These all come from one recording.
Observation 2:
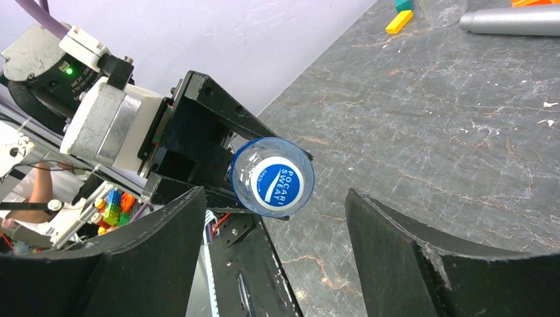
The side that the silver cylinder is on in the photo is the right.
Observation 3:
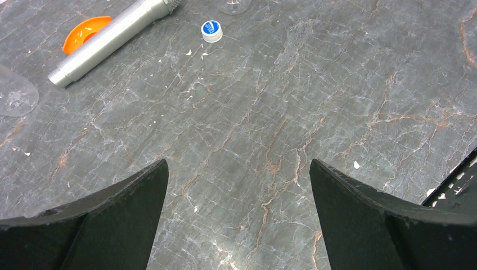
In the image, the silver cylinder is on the left.
